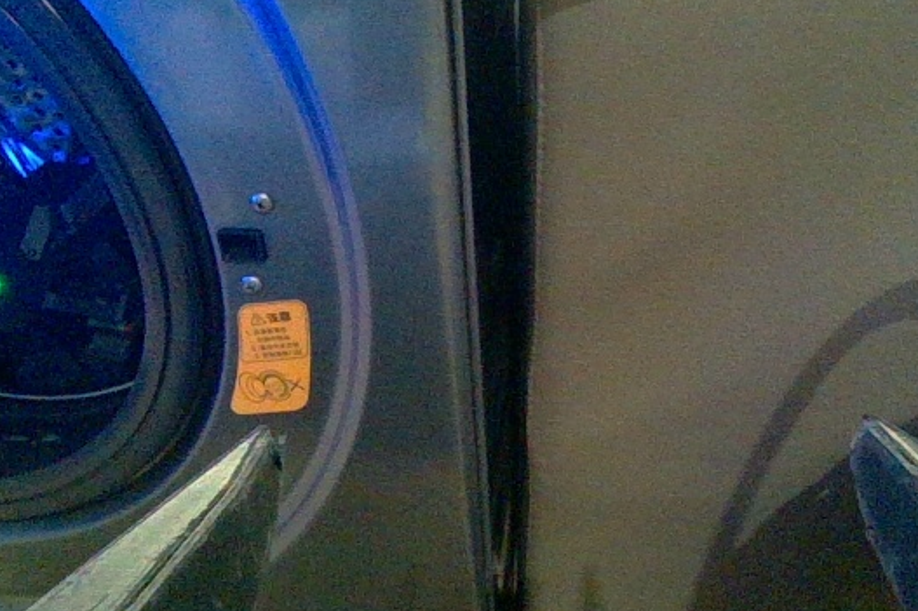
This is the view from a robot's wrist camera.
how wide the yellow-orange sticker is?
3.4 cm.
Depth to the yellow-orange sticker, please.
30.4 cm.
